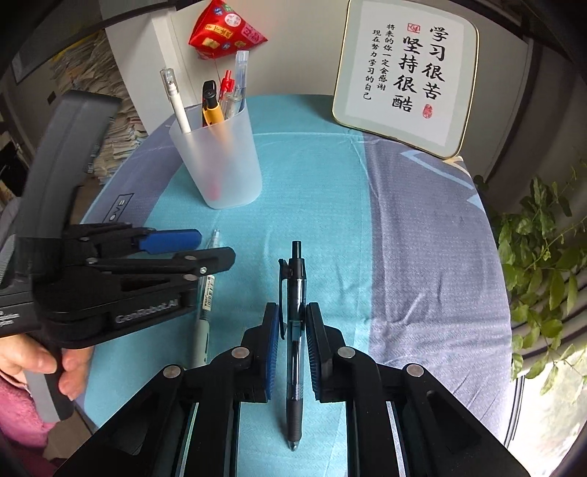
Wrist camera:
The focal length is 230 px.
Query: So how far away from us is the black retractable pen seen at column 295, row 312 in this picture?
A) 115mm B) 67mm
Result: A)
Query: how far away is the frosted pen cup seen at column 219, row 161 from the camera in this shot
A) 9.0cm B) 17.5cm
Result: B)
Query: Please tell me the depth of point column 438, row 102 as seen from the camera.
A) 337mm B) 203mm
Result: B)
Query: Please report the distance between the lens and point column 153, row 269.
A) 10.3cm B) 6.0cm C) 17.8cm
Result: A)
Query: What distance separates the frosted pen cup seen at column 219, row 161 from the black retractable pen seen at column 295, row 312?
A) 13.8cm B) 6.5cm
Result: A)
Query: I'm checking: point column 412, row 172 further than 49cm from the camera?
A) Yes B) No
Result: B)
